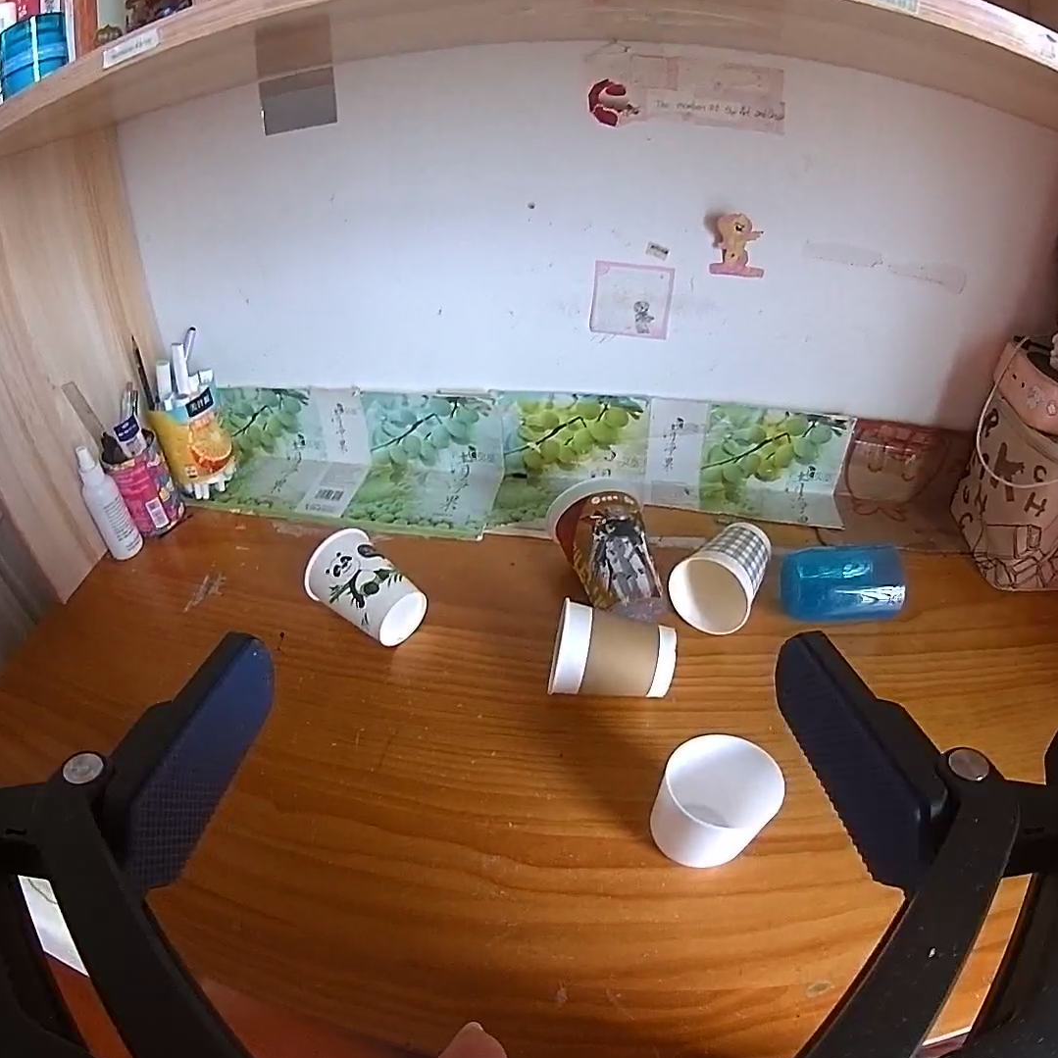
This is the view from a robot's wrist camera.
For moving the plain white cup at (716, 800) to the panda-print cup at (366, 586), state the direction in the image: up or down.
up
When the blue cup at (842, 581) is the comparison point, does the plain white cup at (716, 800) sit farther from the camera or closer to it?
closer
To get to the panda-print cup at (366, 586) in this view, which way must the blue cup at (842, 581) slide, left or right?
left
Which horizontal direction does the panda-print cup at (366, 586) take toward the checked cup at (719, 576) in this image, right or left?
right
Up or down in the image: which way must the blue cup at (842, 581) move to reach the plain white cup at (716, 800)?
down
